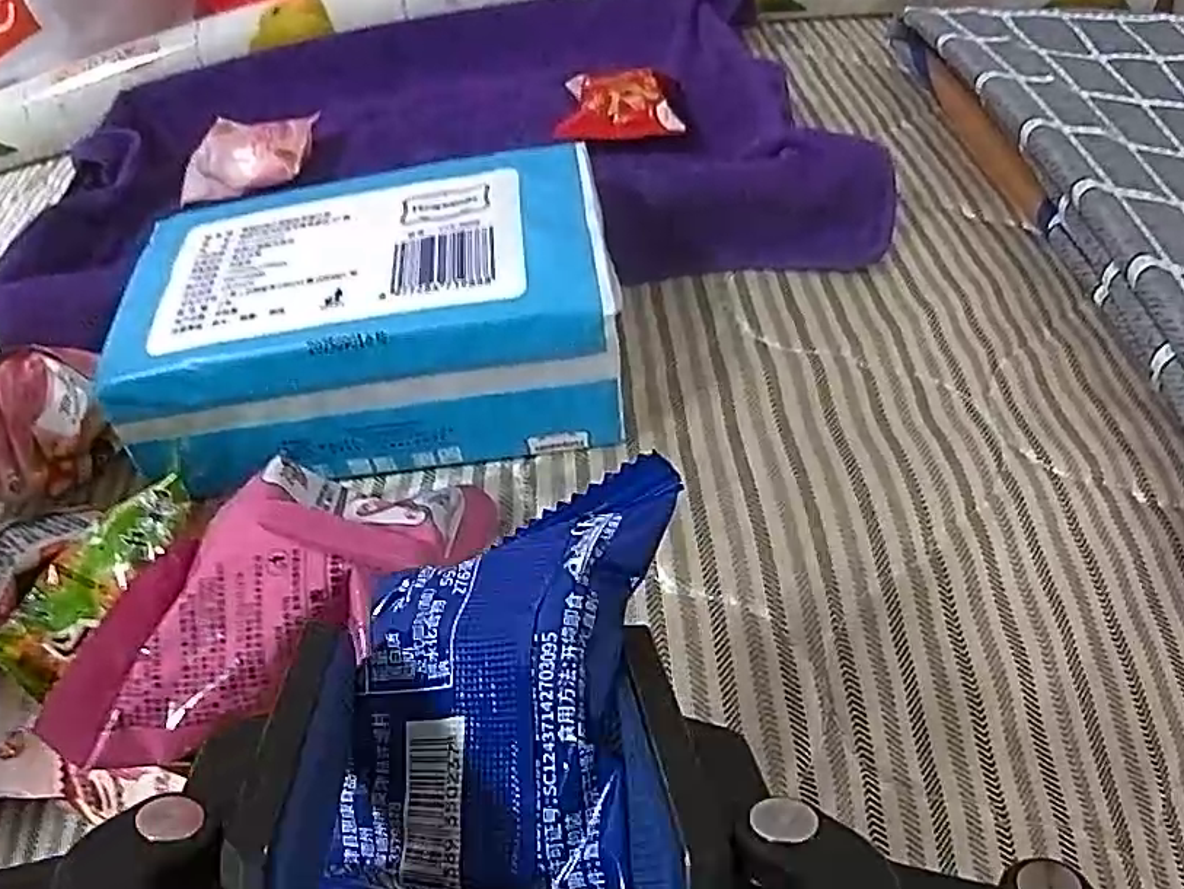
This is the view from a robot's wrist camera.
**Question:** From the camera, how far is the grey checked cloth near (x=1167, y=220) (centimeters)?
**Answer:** Somewhere near 24.8 centimeters.

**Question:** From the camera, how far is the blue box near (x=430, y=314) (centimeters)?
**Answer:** Somewhere near 24.0 centimeters.

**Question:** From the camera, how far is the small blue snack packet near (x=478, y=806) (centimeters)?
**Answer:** Somewhere near 9.9 centimeters.

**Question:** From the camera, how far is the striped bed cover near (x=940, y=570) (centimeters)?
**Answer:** Somewhere near 21.8 centimeters.

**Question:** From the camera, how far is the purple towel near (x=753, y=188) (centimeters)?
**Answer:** Somewhere near 30.0 centimeters.

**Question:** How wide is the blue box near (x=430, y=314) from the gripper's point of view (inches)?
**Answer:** I'd estimate 3.8 inches.

